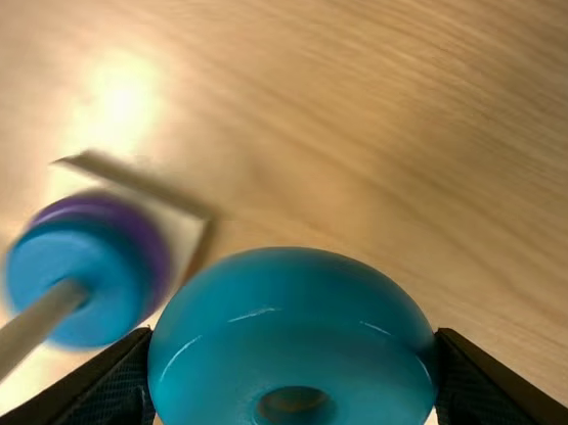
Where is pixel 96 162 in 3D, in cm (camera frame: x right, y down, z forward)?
(-10.6, -2.8, 22.7)

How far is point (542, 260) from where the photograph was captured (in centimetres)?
23.8

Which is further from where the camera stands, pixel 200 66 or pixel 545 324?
pixel 545 324

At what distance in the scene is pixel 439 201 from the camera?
229 mm

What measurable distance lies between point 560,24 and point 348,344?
21.8cm

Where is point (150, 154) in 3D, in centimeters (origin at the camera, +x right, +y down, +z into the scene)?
(-7.5, -3.3, 22.5)

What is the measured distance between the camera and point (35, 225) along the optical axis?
18.8 centimetres

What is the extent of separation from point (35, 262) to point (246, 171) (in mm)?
112

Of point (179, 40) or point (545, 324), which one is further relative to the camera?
point (545, 324)

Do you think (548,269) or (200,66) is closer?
(200,66)

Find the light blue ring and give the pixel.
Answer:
(290,337)

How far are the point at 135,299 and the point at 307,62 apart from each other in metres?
0.146

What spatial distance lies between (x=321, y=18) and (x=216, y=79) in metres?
0.063

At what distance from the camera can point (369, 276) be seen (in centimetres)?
7.7

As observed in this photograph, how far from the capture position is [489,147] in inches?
8.58

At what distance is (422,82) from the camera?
20.8 cm

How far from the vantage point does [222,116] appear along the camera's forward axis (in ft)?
0.713

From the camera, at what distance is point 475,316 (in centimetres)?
25.2
